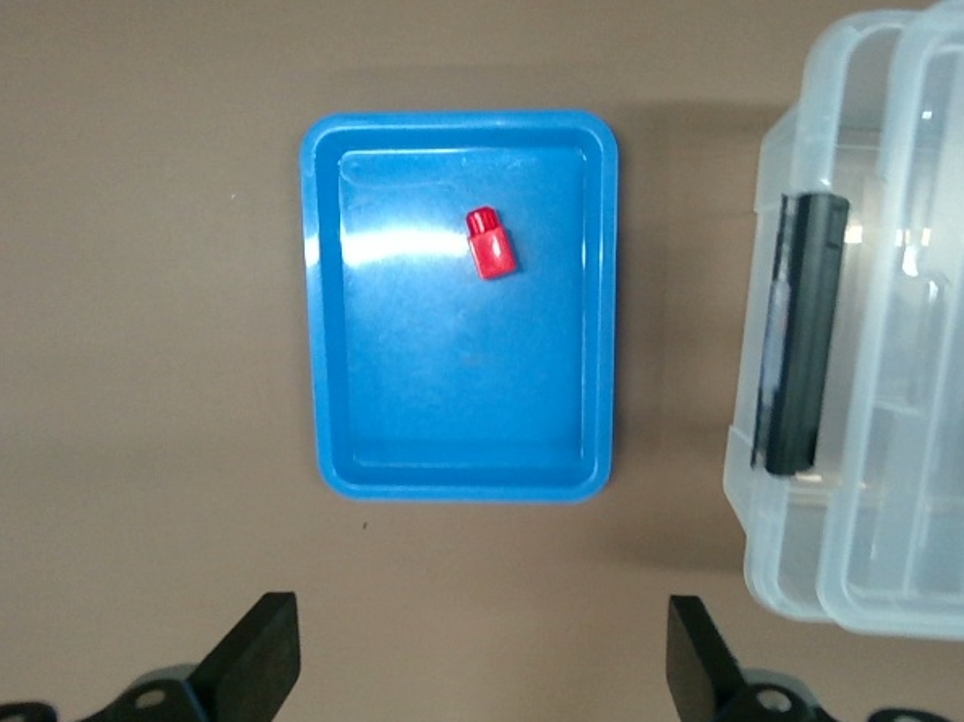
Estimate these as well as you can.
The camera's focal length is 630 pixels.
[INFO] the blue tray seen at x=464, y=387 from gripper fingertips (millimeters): 420
